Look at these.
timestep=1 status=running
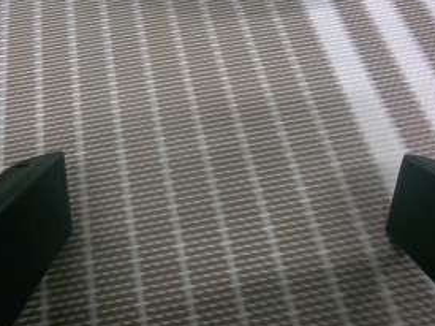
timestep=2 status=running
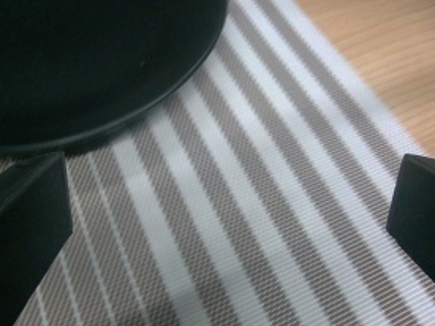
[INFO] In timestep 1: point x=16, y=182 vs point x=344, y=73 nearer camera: point x=16, y=182
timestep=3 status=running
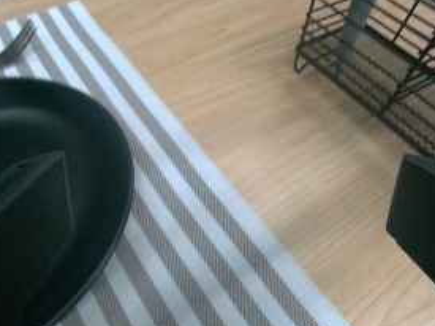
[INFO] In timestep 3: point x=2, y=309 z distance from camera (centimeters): 6.0
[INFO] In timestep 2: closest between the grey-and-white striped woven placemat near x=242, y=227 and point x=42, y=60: grey-and-white striped woven placemat near x=242, y=227
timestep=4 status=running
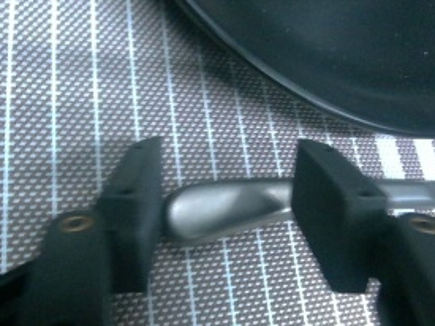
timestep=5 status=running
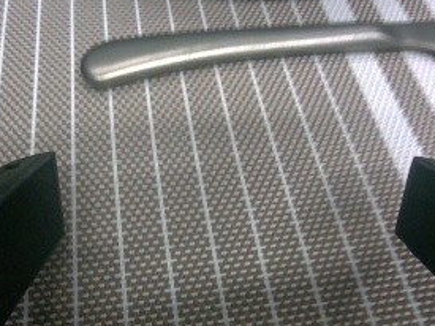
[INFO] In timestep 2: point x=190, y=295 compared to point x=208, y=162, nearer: point x=190, y=295
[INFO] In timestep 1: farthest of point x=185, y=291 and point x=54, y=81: point x=54, y=81
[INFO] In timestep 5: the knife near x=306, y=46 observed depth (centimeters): 13.2
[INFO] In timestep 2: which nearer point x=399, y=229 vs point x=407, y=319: point x=399, y=229
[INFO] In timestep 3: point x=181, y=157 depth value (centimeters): 26.5
